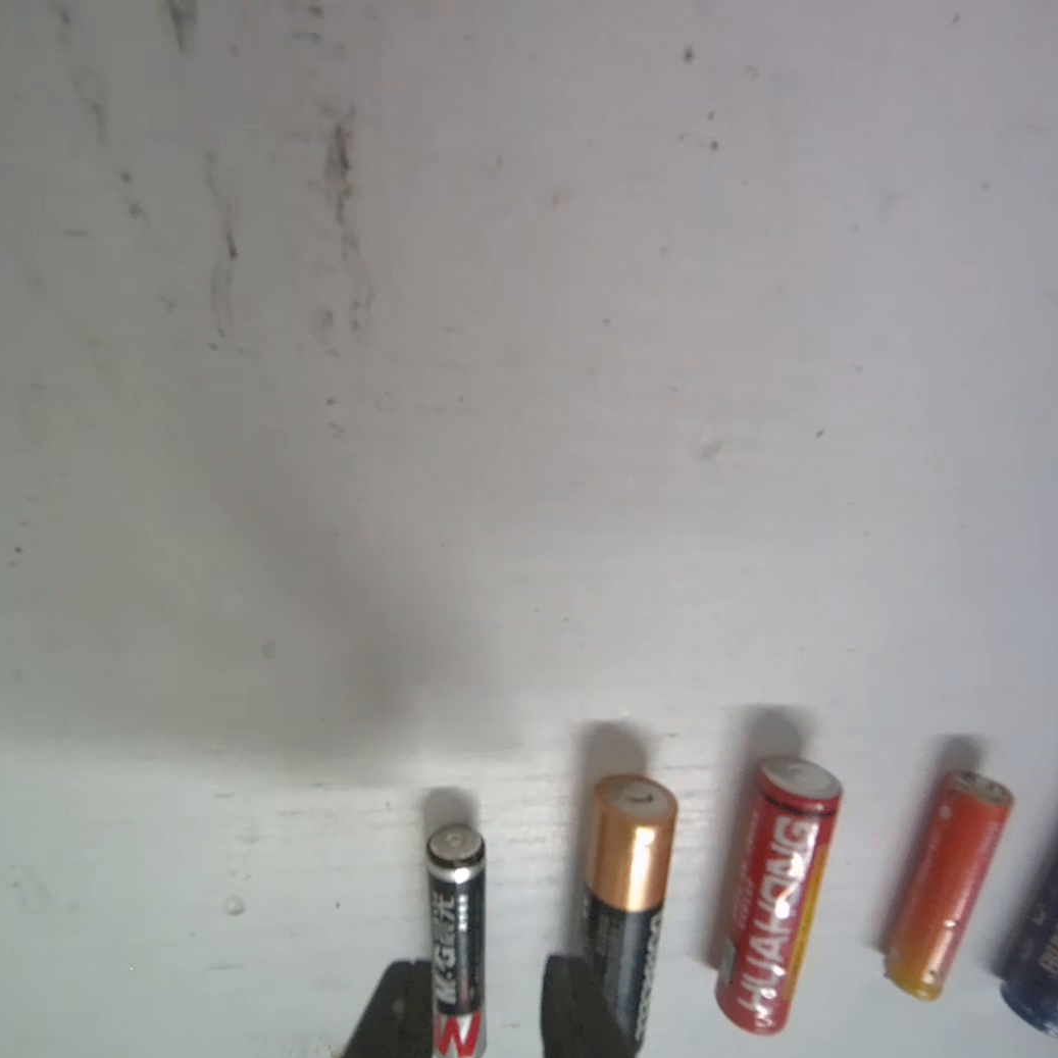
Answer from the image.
the batteries at (x=783, y=901) estimated length ... 4.9 cm.
